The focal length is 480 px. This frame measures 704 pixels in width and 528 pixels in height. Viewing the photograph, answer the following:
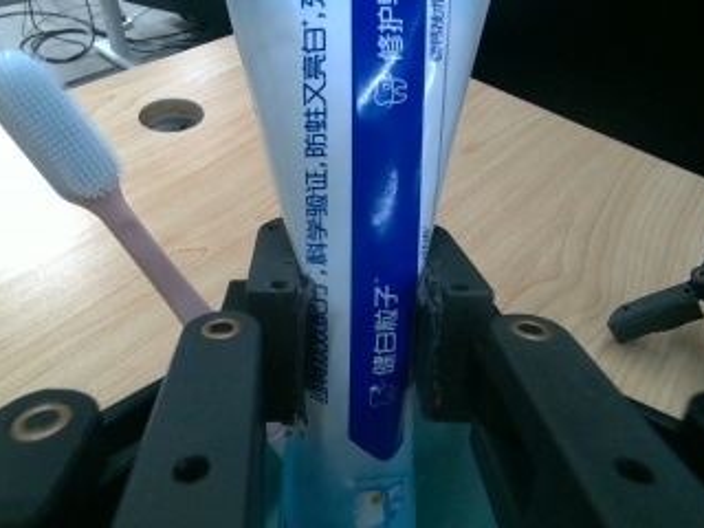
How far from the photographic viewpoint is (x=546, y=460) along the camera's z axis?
0.06m

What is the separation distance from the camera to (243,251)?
273 mm

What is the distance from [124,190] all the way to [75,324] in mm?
104

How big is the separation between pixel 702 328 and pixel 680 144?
1.255 ft

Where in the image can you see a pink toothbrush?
(73,166)

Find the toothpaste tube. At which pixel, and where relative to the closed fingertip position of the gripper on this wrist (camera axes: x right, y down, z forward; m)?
(370, 207), offset (0.001, -0.012, -0.027)

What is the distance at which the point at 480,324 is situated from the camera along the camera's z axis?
83 mm

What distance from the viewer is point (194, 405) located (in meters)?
0.06

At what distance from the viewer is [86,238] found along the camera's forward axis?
0.26m

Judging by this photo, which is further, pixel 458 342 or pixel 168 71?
pixel 168 71

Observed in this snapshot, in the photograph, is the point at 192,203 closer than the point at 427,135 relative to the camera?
No

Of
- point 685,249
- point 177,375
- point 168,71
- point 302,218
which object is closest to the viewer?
point 177,375

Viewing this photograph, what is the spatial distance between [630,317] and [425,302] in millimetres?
206

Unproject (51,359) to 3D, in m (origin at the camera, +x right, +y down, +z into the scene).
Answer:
(-0.140, 0.045, 0.212)

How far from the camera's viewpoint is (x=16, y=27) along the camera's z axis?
165.9 centimetres

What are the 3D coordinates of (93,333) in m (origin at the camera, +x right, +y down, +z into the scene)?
(-0.126, 0.034, 0.224)

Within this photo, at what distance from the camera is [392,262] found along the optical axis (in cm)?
8.9

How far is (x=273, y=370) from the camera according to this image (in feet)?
0.27

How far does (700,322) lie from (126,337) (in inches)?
12.33
